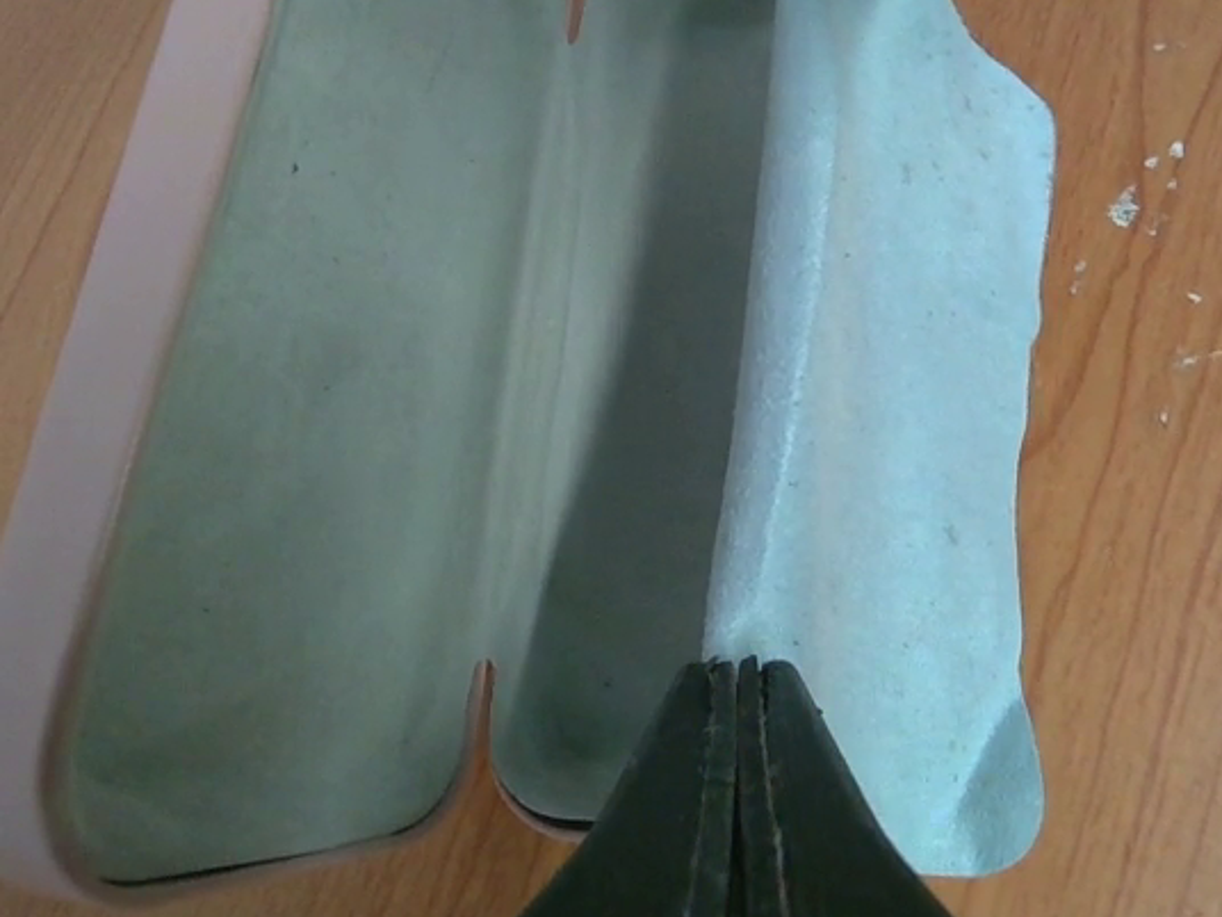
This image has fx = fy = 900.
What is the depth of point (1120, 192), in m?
0.17
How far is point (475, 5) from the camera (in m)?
0.14
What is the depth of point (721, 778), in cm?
7.0
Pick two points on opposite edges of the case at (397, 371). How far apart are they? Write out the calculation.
Real size ≈ 13.7 cm
Opposite edges: (58, 371), (1027, 371)
Apparent size = 1027 - 58 = 969 px
